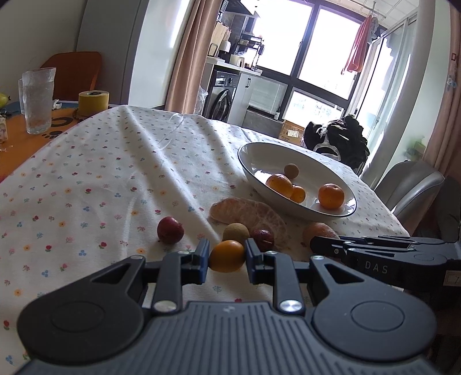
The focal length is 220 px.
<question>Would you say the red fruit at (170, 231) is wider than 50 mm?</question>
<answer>No.</answer>
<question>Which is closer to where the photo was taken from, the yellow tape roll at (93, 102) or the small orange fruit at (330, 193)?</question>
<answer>The small orange fruit, I think.</answer>
